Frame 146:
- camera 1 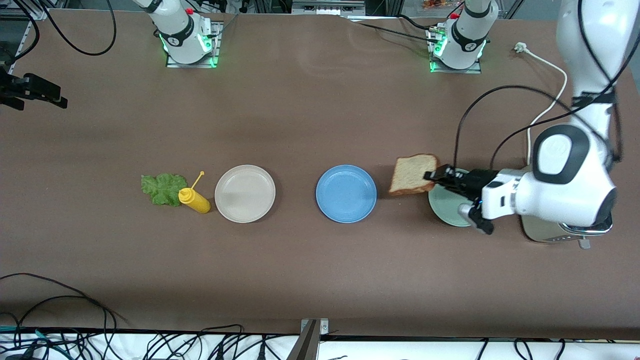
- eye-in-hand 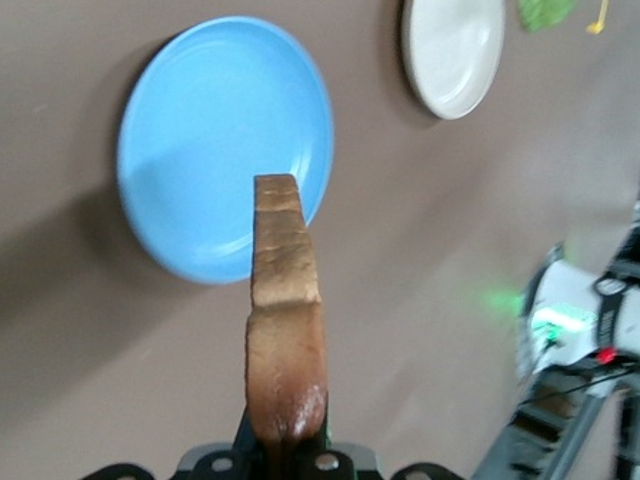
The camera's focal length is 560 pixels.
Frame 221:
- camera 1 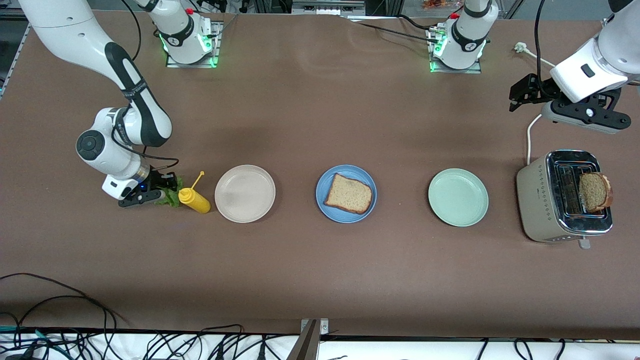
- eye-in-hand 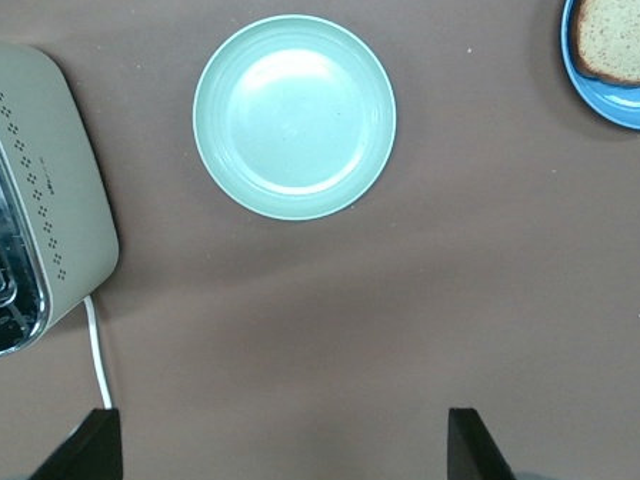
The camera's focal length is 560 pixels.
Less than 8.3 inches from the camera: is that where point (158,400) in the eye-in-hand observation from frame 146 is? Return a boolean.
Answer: False
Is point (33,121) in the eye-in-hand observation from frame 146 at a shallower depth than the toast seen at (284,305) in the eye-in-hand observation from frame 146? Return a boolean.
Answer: False
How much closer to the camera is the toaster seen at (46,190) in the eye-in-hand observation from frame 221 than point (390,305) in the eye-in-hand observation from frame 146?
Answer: 9.3 inches
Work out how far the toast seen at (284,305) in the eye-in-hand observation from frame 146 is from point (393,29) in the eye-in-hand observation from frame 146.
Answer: 19.4 inches
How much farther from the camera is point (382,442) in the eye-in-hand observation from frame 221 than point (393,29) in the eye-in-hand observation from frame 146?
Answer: 3.4 inches
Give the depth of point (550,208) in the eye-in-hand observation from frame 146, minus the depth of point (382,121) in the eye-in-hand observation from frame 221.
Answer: 18.9 inches
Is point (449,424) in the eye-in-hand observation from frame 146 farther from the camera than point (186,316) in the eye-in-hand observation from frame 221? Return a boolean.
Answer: True
